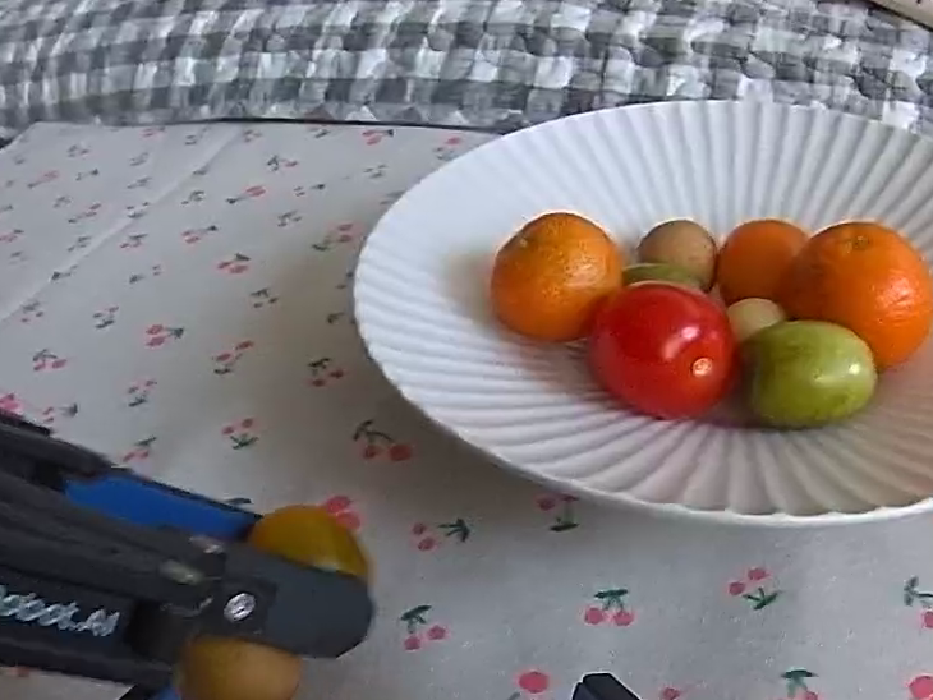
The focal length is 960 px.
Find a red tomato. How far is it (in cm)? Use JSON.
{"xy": [665, 353], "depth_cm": 22.4}
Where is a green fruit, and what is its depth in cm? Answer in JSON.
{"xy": [813, 371], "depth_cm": 21.4}
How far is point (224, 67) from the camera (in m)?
0.482
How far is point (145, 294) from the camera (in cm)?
36.7
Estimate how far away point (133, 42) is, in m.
0.520
